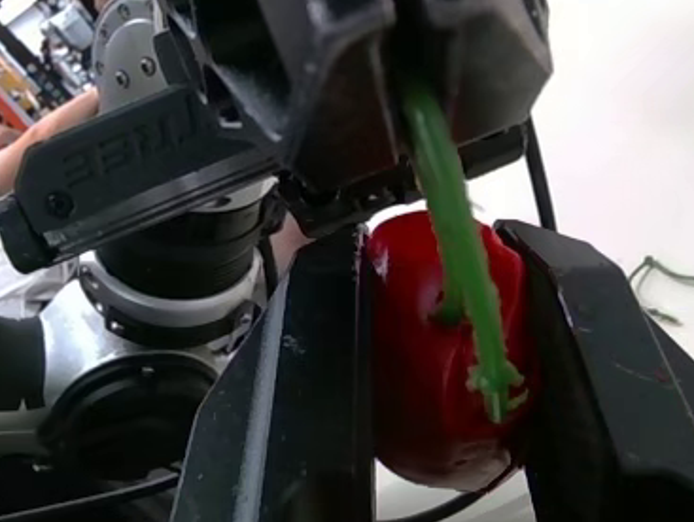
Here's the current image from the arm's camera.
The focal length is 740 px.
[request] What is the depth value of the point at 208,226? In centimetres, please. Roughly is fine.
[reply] 24 cm
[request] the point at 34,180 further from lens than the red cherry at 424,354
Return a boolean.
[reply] true
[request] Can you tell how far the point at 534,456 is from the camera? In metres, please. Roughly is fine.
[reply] 0.08 m
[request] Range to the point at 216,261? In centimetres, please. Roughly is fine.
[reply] 25 cm
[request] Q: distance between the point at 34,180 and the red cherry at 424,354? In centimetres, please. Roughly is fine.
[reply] 15 cm
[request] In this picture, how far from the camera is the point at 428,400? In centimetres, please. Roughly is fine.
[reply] 7 cm
